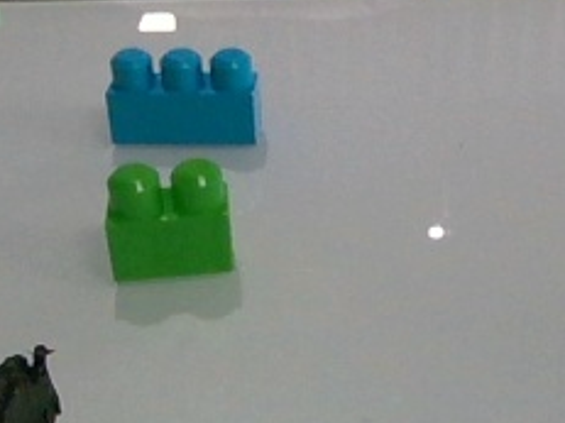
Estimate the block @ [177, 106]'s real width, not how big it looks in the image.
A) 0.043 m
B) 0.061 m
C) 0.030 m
B
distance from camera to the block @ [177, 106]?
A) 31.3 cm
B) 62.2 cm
B
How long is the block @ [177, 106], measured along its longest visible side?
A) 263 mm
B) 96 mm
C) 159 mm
B
